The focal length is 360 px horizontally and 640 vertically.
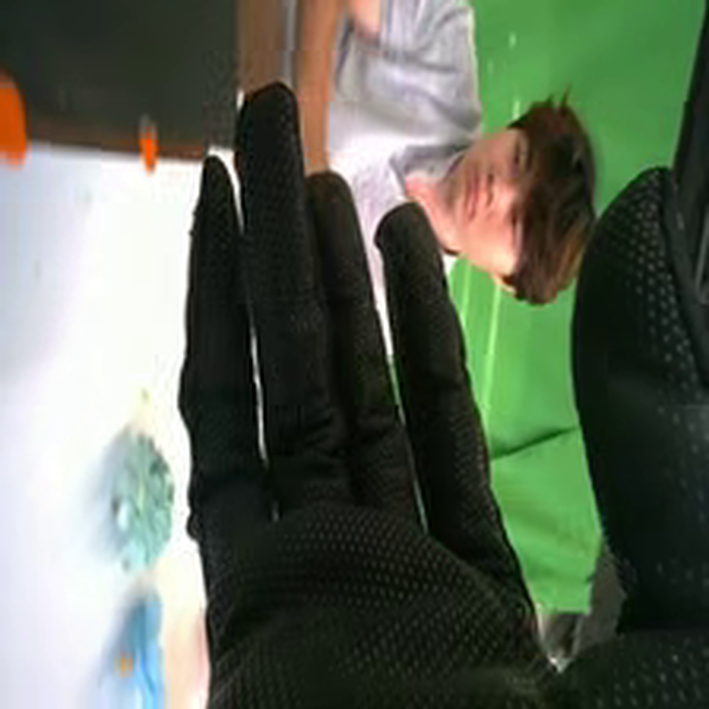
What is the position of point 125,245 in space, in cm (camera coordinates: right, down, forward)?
(-13.7, -3.5, 20.8)

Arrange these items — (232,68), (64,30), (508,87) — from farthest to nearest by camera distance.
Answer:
(508,87) > (232,68) > (64,30)

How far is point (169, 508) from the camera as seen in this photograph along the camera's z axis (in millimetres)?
220

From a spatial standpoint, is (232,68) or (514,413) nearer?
(232,68)

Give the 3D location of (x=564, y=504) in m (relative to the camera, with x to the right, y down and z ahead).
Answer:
(0.892, 0.371, 1.531)

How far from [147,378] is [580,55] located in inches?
53.97

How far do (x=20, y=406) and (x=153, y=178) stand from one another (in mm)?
106

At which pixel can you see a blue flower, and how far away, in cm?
(140, 650), 23.2 cm

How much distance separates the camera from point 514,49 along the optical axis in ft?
3.823

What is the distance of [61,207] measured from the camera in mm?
168

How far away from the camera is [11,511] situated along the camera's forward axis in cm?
15.6

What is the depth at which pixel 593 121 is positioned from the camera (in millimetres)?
1162

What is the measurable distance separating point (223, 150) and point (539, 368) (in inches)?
54.27

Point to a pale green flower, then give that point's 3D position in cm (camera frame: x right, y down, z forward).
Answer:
(144, 498), at (-12.5, 4.8, 20.7)

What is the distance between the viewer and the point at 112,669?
0.726 feet

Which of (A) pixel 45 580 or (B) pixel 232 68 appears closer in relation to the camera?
(A) pixel 45 580

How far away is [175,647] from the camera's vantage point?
0.918ft

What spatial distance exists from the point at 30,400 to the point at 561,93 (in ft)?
4.550

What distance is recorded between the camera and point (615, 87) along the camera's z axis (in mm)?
1144
